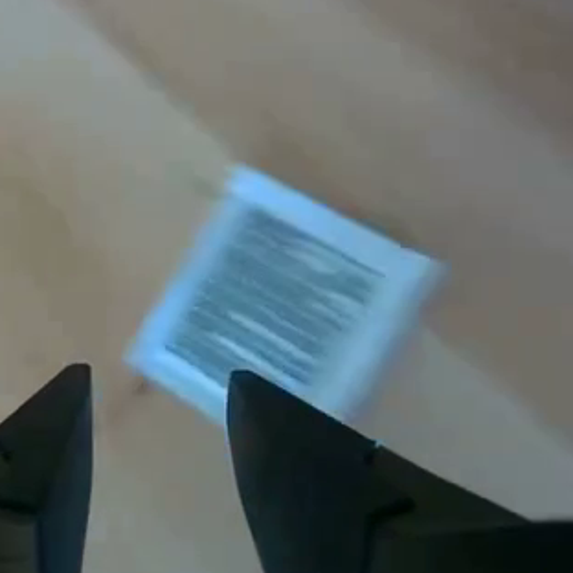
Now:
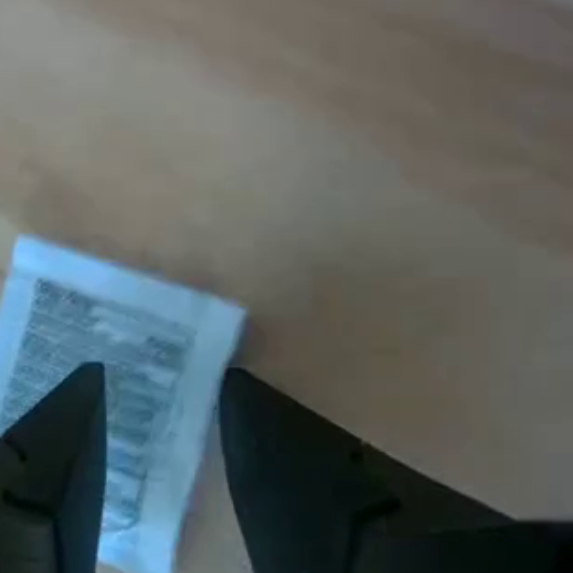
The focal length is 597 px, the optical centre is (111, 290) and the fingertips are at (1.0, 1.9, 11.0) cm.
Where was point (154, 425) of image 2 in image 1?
[331, 343]
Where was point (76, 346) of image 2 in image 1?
[276, 267]
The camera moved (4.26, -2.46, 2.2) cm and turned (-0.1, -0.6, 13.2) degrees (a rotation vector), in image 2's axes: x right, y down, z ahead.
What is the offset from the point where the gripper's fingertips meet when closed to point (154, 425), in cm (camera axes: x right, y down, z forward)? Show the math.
Match in image 1: (331, 343)
Lens distortion: small
Corrected for the turn = (331, 343) rotated by (0.1, 0.6, -13.2) degrees = (344, 290)
Parallax in x = 344 - 154 = 190 px
Pixels from centre = 344 - 111 = 233 px
Depth = (focal length * move right - pixels from centre * move ahead) / parallax = (597 * 4.26 - 233 * 2.2) / 190 = (2543.22 - 512.6) / 190 = 2030.62 / 190 = 10.7 cm
Right of the camera = (x - centre x) * depth / focal length = (154 - 111) * 10.7 / 597 = 0.8 cm
Down from the camera = (y - centre y) * depth / focal length = (425 - 290) * 10.7 / 597 = 2.4 cm
From the fingertips = (right, down, depth) - fingertips = (0.8, 2.4, 10.7) - (1.0, 1.9, 11.0) = (-0.2, 0.5, -0.3) cm
Between the fingers? yes
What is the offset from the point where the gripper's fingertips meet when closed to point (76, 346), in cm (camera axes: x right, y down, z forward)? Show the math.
Match in image 1: (276, 267)
Lens distortion: small
Corrected for the turn = (276, 267) rotated by (0.1, 0.6, -13.2) degrees = (273, 228)
Parallax in x = 273 - 76 = 197 px
Pixels from centre = 273 - 111 = 162 px
Depth = (focal length * move right - pixels from centre * move ahead) / parallax = (597 * 4.26 - 162 * 2.2) / 197 = (2543.22 - 356.4) / 197 = 2186.82 / 197 = 11.1 cm
Right of the camera = (x - centre x) * depth / focal length = (76 - 111) * 11.1 / 597 = -0.7 cm
Down from the camera = (y - centre y) * depth / focal length = (346 - 290) * 11.1 / 597 = 1.0 cm
From the fingertips = (right, down, depth) - fingertips = (-0.7, 1.0, 11.1) - (1.0, 1.9, 11.0) = (-1.7, -0.9, 0.1) cm
Between the fingers? yes
